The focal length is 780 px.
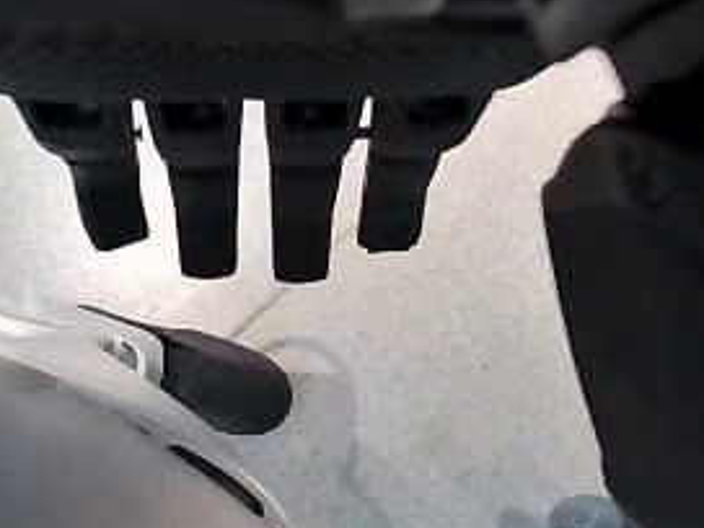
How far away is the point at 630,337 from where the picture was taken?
0.07m

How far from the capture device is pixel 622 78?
0.07 meters

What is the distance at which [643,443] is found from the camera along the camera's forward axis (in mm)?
79

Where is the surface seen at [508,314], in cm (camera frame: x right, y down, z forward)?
(11.8, 3.9, 61.1)

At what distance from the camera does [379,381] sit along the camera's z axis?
0.59 metres

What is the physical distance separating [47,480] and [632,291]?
93 millimetres

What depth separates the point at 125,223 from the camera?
0.13m

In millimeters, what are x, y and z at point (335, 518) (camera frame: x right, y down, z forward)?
(-13, 193, 578)

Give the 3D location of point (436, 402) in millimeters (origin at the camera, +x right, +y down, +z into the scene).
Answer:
(63, 105, 596)

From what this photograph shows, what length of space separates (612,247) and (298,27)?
3.2 centimetres

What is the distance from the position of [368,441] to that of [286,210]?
18.71 inches

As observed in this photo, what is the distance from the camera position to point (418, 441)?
0.59 meters

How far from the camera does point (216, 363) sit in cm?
53.8

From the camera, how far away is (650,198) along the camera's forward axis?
0.06 m

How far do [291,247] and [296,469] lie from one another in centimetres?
46.7

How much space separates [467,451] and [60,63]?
56.1cm

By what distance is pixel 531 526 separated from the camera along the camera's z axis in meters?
0.60
